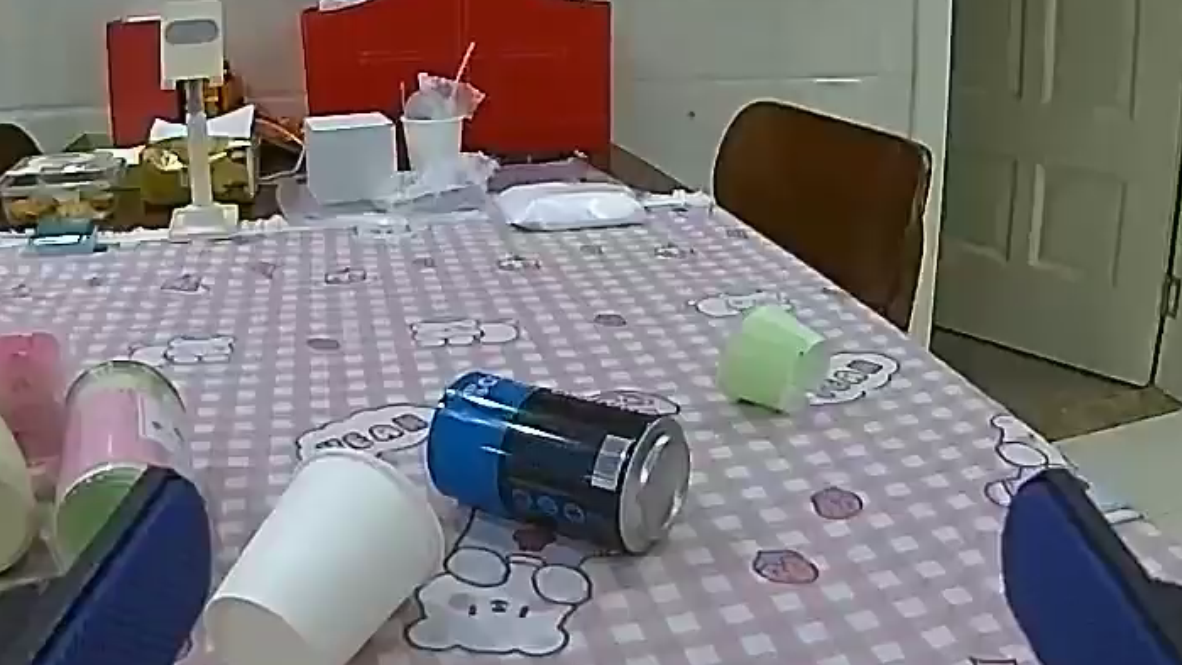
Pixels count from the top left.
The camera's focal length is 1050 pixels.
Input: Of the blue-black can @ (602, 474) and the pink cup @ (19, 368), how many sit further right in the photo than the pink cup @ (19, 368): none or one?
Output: One
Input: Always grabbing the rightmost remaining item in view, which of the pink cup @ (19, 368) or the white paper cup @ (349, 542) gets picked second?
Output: The pink cup
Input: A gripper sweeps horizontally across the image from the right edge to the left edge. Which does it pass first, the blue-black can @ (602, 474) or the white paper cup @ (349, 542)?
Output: The blue-black can
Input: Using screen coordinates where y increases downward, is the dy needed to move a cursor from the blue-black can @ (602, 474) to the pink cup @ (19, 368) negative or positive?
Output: Negative
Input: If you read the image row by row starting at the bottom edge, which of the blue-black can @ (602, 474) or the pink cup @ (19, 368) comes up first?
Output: The blue-black can
